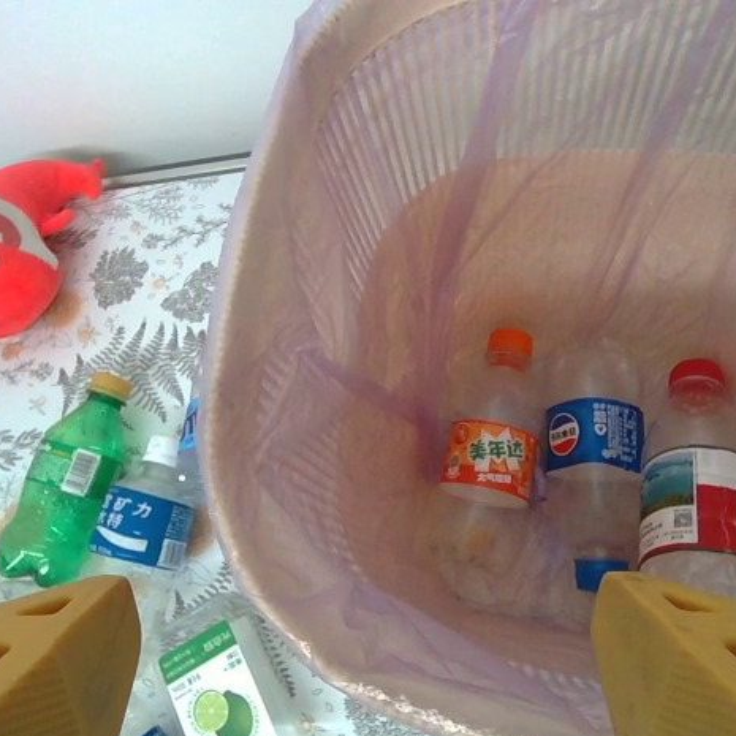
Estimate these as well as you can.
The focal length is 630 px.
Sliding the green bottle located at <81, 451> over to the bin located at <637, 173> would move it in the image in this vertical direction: up.
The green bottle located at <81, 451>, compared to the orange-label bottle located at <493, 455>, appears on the left side in the image.
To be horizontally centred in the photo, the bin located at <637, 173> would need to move left.
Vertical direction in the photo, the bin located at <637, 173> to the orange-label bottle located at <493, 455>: down.
